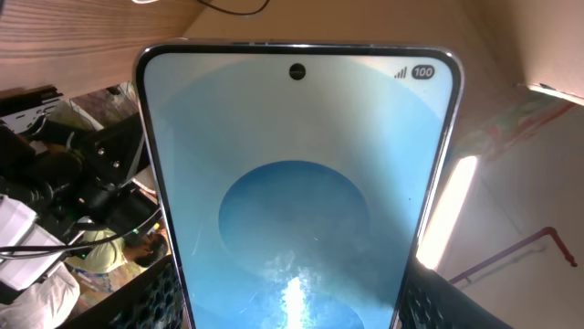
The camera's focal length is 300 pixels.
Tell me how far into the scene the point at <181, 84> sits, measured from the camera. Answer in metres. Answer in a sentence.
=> The point at <181, 84> is at a depth of 0.066 m.
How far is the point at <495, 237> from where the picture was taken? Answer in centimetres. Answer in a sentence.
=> From where the picture was taken, the point at <495, 237> is about 220.7 cm away.
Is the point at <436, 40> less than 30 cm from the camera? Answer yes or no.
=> No
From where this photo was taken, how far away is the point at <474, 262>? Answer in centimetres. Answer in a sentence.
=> The distance between the lens and the point at <474, 262> is 222.2 cm.
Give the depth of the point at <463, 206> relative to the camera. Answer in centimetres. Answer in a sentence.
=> The point at <463, 206> has a depth from the camera of 210.9 cm.
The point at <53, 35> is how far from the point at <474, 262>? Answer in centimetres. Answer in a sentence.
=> distance from the point at <474, 262> to the point at <53, 35> is roughly 265.7 cm
